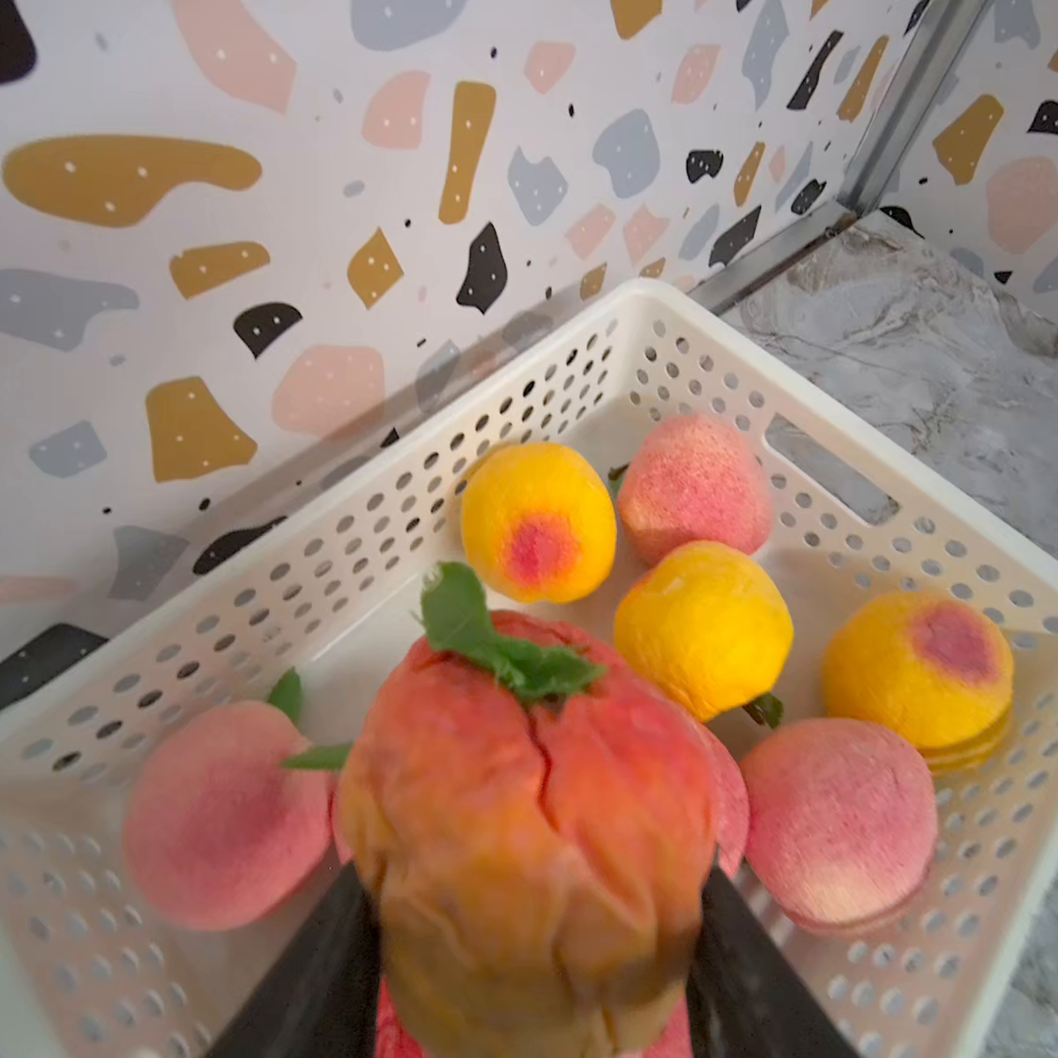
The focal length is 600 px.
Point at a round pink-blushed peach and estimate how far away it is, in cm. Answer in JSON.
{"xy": [840, 784], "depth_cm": 20.2}
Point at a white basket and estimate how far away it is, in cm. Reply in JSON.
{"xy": [82, 975], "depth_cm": 17.3}
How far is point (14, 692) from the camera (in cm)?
25.6
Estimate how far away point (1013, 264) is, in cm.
47.5
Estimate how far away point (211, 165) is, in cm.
18.0
